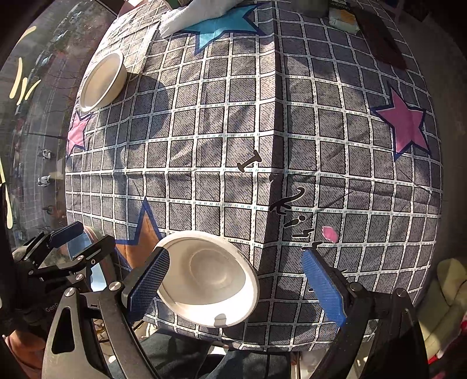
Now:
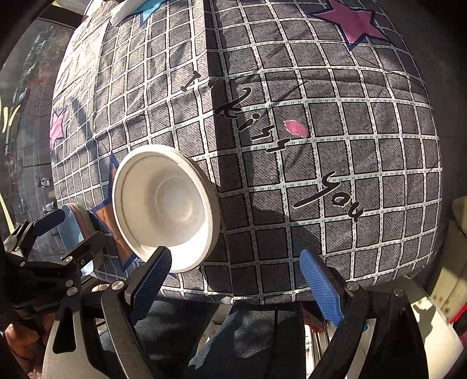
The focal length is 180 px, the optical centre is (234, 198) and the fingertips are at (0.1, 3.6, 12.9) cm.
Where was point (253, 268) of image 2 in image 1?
[265, 327]
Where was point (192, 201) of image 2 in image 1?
[228, 271]
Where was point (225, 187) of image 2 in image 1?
[261, 271]
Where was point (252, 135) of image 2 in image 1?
[294, 233]
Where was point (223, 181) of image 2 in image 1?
[261, 267]
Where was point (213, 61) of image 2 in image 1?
[277, 149]
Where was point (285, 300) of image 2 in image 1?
[283, 350]
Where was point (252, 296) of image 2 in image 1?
[259, 345]
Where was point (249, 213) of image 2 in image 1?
[273, 290]
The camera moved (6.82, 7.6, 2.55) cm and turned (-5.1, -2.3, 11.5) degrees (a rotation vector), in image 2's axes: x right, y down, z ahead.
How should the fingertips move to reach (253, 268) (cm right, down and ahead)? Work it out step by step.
In image 1: (265, 327)
Lens distortion: too large to triangulate
Estimated depth ≈ 20.8 cm
Right of the camera ≈ 2.3 cm
Down from the camera ≈ 8.6 cm
From the fingertips = (right, down, depth) - fingertips = (2.3, 8.6, 20.8) - (0.1, 3.6, 12.9) = (2.2, 5.0, 7.9) cm
Between the fingers? no
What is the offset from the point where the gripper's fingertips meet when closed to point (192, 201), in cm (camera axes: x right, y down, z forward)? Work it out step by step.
In image 1: (228, 271)
Lens distortion: small
Without the rotation = (228, 271) rotated by (5.1, 2.3, -11.5) degrees = (248, 252)
Disparity in x = 248 - 192 = 56 px
Pixels from centre = 248 - 234 = 14 px
Depth = (focal length · move right - pixels from centre · move ahead) / disparity = (180 · 6.82 - 14 · 2.55) / 56 = (1227.6 - 35.7) / 56 = 1191.9 / 56 = 21.3 cm
Right of the camera ≈ -5.1 cm
Down from the camera ≈ 0.4 cm
From the fingertips = (right, down, depth) - fingertips = (-5.1, 0.4, 21.3) - (0.1, 3.6, 12.9) = (-5.2, -3.2, 8.4) cm
Between the fingers? no
